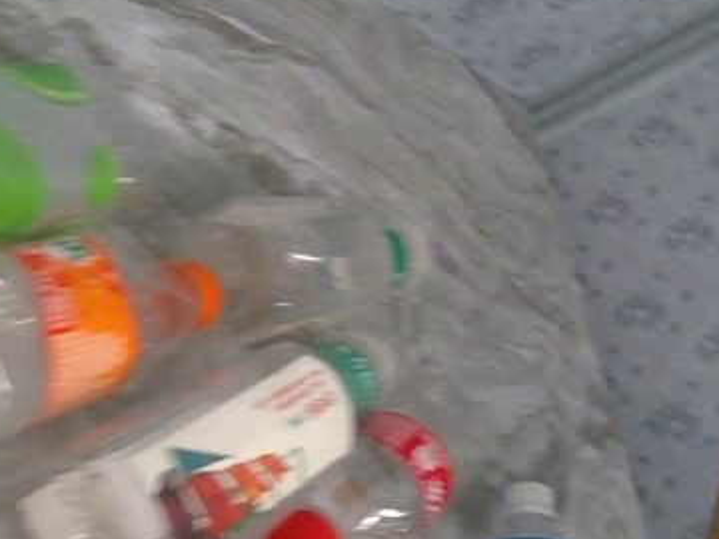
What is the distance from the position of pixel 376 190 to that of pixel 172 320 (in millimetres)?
265

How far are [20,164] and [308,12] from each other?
347mm

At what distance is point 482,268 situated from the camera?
0.63 meters

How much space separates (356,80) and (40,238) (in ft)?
1.17

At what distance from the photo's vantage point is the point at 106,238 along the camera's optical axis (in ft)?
0.90

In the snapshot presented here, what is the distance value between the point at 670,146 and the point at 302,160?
0.50 m

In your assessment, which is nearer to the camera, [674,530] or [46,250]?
[46,250]

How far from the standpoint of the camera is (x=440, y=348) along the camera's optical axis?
0.53 meters

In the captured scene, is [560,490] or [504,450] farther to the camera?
[560,490]

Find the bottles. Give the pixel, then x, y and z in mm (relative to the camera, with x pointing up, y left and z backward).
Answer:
[186, 482], at (-65, 53, -231)

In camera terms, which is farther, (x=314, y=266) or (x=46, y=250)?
(x=314, y=266)

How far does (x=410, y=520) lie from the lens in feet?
1.13

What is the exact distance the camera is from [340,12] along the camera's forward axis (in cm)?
59.1

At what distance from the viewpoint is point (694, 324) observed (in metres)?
0.79

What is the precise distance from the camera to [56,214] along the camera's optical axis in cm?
25.7

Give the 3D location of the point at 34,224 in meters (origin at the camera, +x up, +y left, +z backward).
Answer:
(0.015, 0.106, -0.250)

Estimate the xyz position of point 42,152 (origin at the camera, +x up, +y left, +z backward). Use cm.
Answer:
(3.8, 10.2, -25.0)

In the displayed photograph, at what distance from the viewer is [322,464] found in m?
0.30
